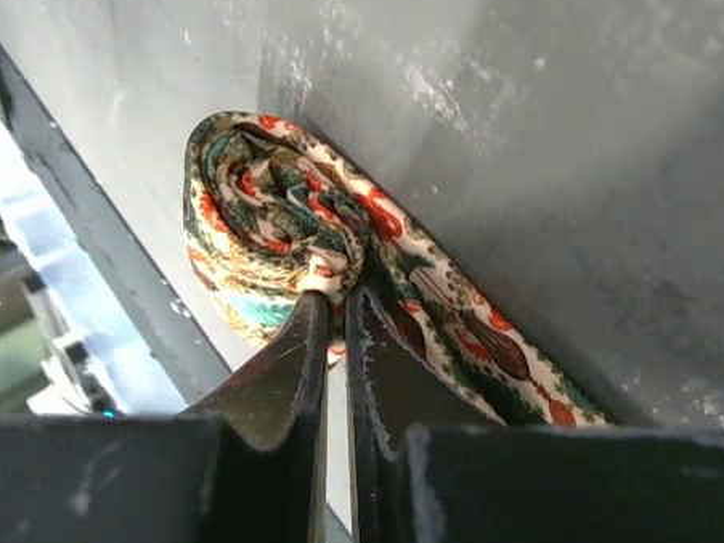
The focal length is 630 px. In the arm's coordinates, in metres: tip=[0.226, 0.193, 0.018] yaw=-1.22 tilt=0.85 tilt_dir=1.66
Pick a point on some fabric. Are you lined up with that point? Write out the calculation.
Fabric: pixel (284, 222)
Where the gripper would land if it went straight down: (375, 276)
Gap right in the image ≈ -0.016 m
Gap up in the image ≈ 0.015 m
Image right, in the arm's axes = (cos(yaw), sin(yaw)) = (cos(-1.22), sin(-1.22)) = (0.344, -0.939)
Image up, in the arm's axes = (-sin(yaw), cos(yaw)) = (0.939, 0.344)
Move = gap right × image right + gap up × image up = -0.016 × (0.344, -0.939) + 0.015 × (0.939, 0.344) = (0.009, 0.020) m
Target = tip + move = (0.226, 0.193) + (0.009, 0.020) = (0.235, 0.213) m
Distance to move = √(0.009² + 0.020²) = 0.022 m
Lined up (within 0.02 m)? 0.022 ≥ 0.02, so no
